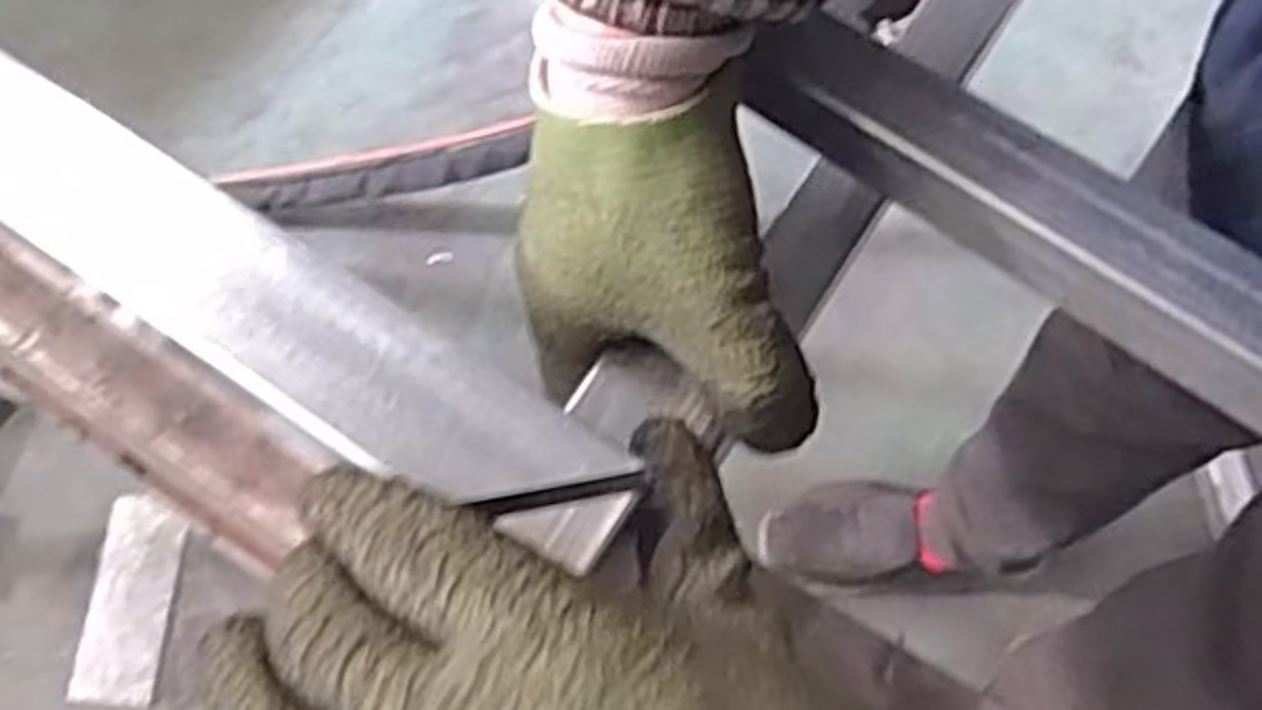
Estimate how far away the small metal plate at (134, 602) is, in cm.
118.0
